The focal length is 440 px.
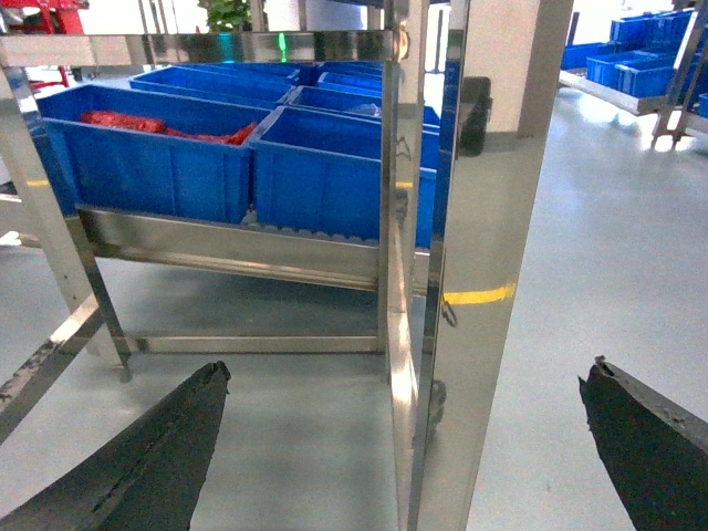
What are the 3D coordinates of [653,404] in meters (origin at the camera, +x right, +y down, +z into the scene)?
(0.053, 0.024, 0.080)

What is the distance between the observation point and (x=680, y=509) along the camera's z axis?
0.236 ft

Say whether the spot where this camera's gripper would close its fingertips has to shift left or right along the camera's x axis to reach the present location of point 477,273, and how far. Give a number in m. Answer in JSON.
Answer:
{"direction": "right", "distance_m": 0.043}

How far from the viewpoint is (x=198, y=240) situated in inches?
34.53

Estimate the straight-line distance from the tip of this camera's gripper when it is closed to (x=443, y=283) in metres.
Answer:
0.106

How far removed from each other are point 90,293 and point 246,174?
1.195 ft

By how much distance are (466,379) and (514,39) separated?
0.529ft

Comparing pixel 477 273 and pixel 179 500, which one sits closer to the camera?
pixel 179 500

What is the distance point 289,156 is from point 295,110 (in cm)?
32.8

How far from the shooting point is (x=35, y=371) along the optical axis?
67.7cm

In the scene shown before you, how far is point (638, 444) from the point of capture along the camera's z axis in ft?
0.263

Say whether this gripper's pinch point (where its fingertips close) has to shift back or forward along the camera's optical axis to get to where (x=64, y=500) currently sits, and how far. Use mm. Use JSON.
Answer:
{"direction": "back", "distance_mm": 37}

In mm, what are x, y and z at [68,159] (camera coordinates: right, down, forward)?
(-554, -218, 826)

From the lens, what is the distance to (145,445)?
0.244ft

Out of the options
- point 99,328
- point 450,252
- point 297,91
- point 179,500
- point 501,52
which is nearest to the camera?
point 179,500

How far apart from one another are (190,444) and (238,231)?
31.99 inches

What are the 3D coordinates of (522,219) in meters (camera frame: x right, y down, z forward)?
(0.068, -0.023, 0.185)

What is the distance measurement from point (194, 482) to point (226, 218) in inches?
34.14

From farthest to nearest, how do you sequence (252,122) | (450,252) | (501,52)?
1. (252,122)
2. (450,252)
3. (501,52)

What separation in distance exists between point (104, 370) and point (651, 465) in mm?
1090

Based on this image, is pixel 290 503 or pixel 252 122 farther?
pixel 252 122

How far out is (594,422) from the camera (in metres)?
0.095

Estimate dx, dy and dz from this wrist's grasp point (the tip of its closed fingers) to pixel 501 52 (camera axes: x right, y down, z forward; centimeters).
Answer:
(4.0, -10.2, 5.4)

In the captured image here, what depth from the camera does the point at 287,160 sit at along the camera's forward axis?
33.32 inches

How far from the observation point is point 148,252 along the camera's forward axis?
89.7cm

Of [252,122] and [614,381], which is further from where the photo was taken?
[252,122]

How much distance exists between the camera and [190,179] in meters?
0.861
